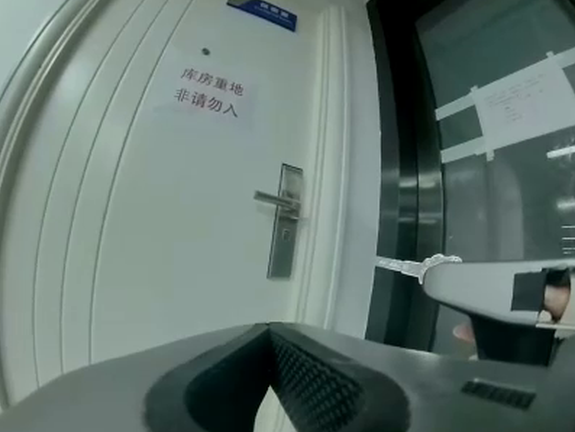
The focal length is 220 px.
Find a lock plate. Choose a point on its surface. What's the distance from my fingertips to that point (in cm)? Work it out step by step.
Where the fingertips would meet: at (283, 317), depth ≈ 11.0 cm
Lock plate: at (283, 228), depth ≈ 61.6 cm
Forward = object depth - fingertip depth = 61.6 - 11.0 = 50.6 cm
Right of the fingertips ≈ 3.2 cm
Down from the fingertips ≈ -2.2 cm
Straight-line distance = √(forward² + right² + down²) = √(50.6² + 3.2² + (-2.2)²) = 50.7 cm
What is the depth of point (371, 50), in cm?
84.5
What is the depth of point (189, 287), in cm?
52.1
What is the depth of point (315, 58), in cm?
73.8
